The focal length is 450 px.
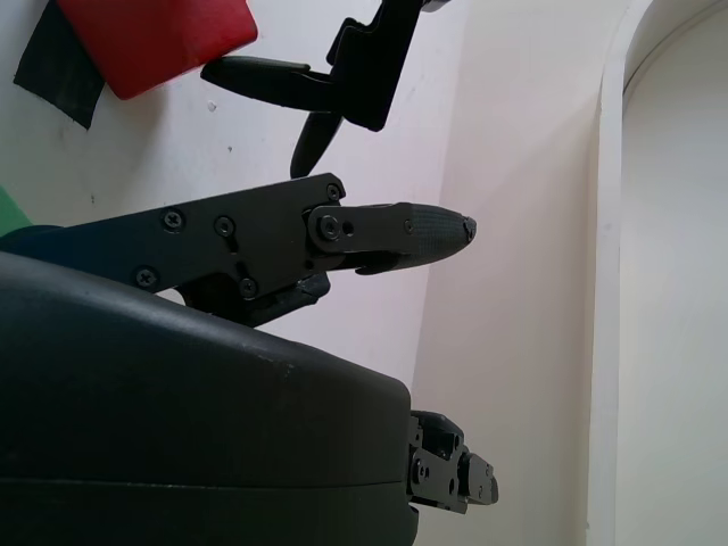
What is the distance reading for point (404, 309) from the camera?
602mm

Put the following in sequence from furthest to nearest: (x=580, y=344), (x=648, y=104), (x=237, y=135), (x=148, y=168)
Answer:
(x=648, y=104), (x=580, y=344), (x=237, y=135), (x=148, y=168)

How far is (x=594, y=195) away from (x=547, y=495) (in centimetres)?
40.7

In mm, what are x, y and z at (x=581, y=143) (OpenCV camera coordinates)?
(332, -208, 709)

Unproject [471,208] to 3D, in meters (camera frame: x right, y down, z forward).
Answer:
(0.157, -0.105, 0.720)

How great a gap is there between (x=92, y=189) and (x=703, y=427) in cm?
75.0

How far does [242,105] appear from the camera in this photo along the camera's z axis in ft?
0.91

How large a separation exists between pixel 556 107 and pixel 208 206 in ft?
2.57

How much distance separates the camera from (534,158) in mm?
721

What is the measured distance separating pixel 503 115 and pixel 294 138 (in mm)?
534

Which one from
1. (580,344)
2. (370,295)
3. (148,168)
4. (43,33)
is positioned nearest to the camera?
(43,33)

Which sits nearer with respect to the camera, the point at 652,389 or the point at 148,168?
the point at 148,168

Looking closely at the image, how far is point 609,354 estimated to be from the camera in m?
0.52

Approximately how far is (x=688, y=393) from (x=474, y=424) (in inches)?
12.05

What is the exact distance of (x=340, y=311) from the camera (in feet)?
1.40

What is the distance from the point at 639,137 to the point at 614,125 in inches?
7.23

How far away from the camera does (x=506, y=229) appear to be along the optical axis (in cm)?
69.5

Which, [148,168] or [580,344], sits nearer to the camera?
[148,168]

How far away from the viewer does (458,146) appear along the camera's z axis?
759 millimetres

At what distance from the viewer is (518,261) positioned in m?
0.68

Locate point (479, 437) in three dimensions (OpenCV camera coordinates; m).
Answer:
(0.146, 0.225, 0.614)

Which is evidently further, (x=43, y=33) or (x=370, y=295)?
(x=370, y=295)

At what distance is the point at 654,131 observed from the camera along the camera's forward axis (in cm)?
75.5
